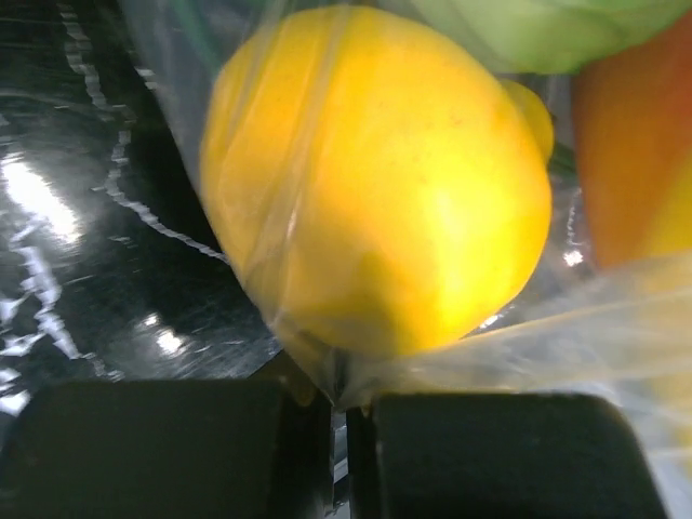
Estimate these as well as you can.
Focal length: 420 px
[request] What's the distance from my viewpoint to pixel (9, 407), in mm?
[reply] about 126 millimetres
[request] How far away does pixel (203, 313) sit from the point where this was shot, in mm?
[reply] about 140 millimetres
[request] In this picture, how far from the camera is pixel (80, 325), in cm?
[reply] about 12.6 centimetres
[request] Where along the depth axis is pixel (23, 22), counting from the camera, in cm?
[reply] about 9.6 centimetres
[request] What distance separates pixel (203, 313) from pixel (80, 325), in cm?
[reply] about 3.6 centimetres
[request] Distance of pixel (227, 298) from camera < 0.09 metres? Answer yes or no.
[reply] no
